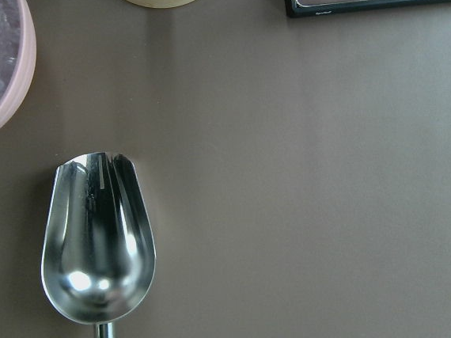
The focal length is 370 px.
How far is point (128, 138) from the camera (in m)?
0.354
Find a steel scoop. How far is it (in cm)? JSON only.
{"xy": [99, 256], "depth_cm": 32.5}
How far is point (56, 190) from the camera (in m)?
0.326
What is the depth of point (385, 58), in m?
0.368
